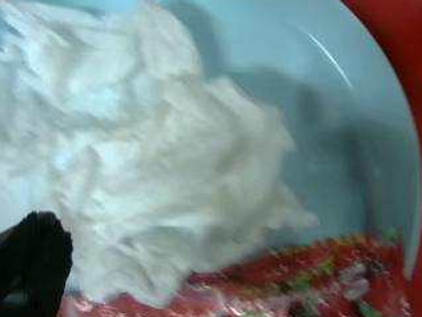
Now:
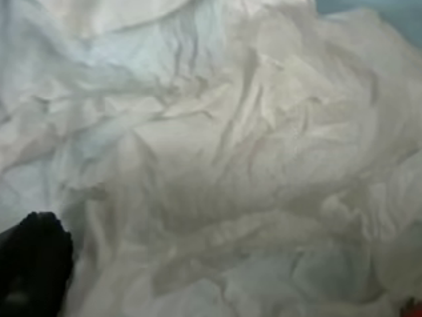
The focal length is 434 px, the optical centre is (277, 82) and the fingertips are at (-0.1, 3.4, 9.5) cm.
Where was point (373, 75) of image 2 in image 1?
[233, 114]
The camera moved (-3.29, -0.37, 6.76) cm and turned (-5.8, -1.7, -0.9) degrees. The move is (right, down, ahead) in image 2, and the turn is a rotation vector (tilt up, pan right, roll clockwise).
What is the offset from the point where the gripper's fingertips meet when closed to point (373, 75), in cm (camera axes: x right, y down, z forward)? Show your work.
In image 1: (233, 114)
Lens distortion: small
With the camera's turn undone = (233, 114) rotated by (5.8, 1.7, 0.9) degrees = (246, 69)
Parallax in x = 246 − 373 = -127 px
Pixels from centre = 246 − 277 = -31 px
Depth = (focal length × move right − pixels from centre × move ahead) / parallax = (434 × (-3.29) − (-31) × 6.76) / (-127) = (-1427.86 − (-209.56)) / (-127) = -1218.3 / (-127) = 9.6 cm
Right of the camera = (x − centre x) × depth / focal length = (373 − 277) × 9.6 / 434 = 2.1 cm
Down from the camera = (y − centre y) × depth / focal length = (75 − 82) × 9.6 / 434 = -0.2 cm
From the fingertips = (right, down, depth) − fingertips = (2.1, -0.2, 9.6) − (-0.1, 3.4, 9.5) = (2.2, -3.6, 0.1) cm
Would the fingertips close on that exact spot? no
